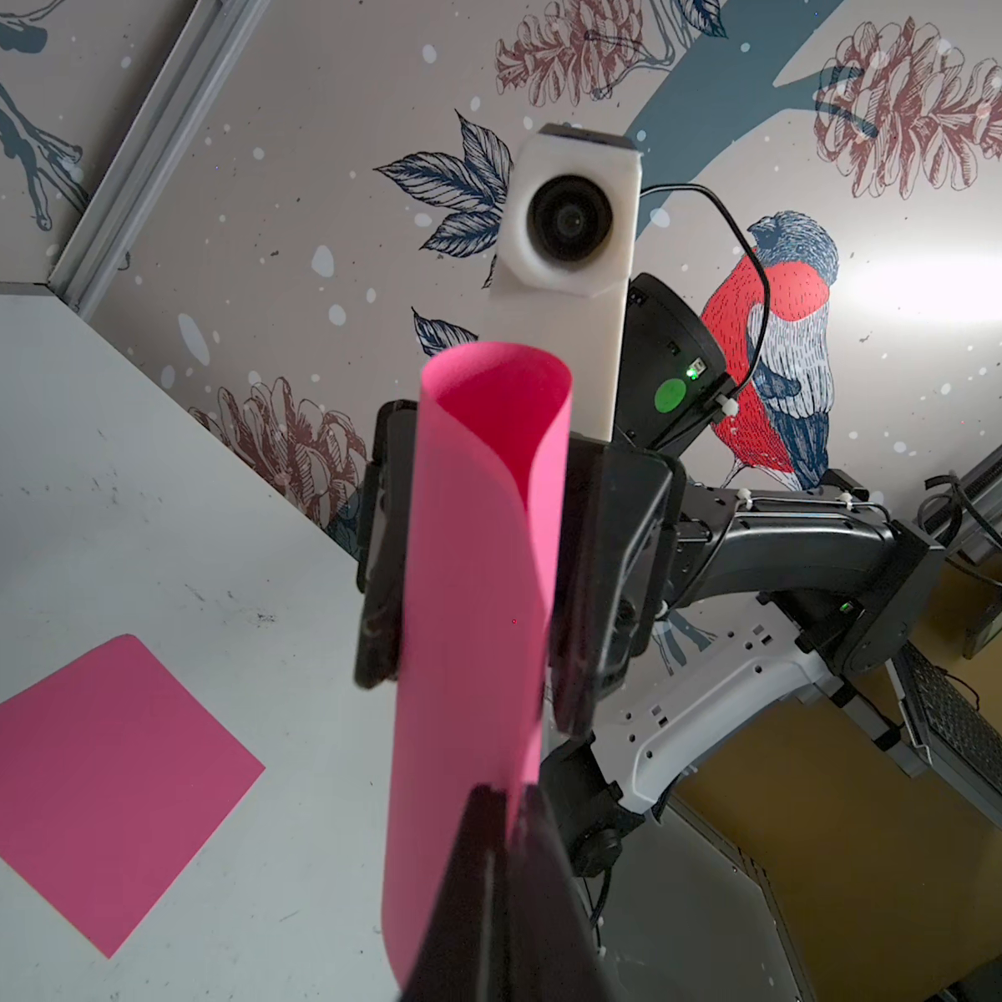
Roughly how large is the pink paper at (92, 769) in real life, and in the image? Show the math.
Actual size ≈ 14.4 cm
Opposite edges: (15, 696), (188, 862)
Size in the image = √((188 − 15)² + (862 − 696)²) = 240 px
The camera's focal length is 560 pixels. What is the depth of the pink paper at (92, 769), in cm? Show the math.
Distance from the camera = focal length × actual size ÷ size in the image = 560 × 14.4 ÷ 240 = 33.6 cm
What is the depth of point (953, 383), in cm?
69.3
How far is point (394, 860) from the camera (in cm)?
11.6
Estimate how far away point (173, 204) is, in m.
0.709
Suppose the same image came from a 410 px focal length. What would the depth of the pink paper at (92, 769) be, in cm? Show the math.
Distance from the camera = focal length × actual size ÷ size in the image = 410 × 14.4 ÷ 240 = 24.6 cm
